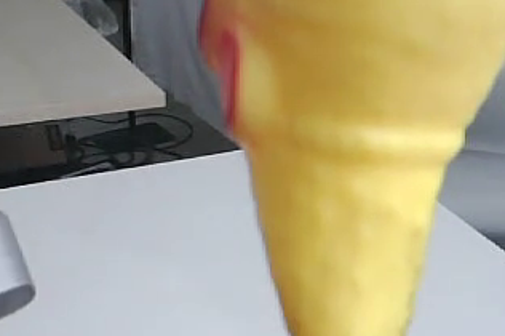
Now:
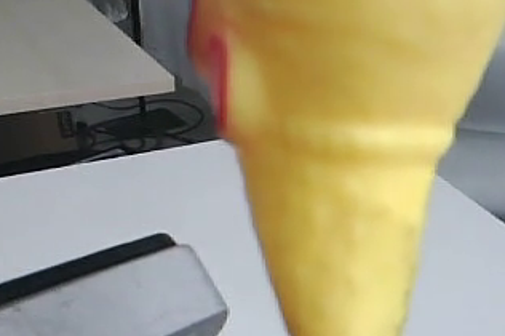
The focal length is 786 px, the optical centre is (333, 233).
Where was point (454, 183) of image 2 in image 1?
[443, 201]
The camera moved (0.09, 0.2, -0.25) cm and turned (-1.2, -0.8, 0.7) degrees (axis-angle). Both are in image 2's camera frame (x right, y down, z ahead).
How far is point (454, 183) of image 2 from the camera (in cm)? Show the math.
Same point in image 1: (443, 201)
Lens distortion: small
With the camera's turn undone = (443, 201) rotated by (1.2, 0.8, -0.7) degrees = (454, 183)
Disparity in x = 454 - 454 = 0 px, too small to triangulate
Depth by eye ≈ 125.9 cm
